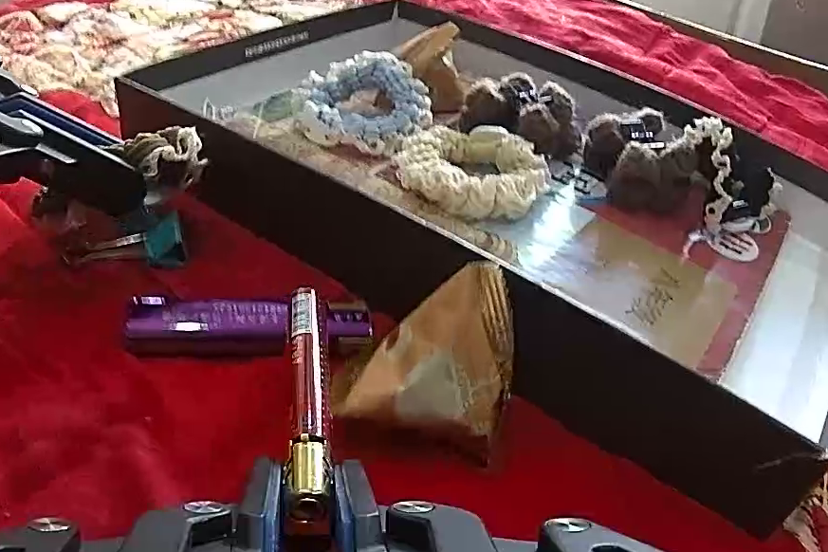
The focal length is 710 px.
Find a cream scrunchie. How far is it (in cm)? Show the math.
Location: (432, 161)
Edges: (395, 170), (549, 174)
Apparent size = √((549 - 395)² + (174 - 170)²) = 154 px
Actual size ≈ 6.7 cm
Distance = focal length × actual size / apparent size = 710 × 6.7 / 154 = 30.9 cm
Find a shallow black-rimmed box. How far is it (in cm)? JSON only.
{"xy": [748, 435], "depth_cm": 16.4}
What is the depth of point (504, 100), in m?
0.328
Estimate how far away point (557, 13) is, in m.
0.547
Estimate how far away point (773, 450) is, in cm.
16.0
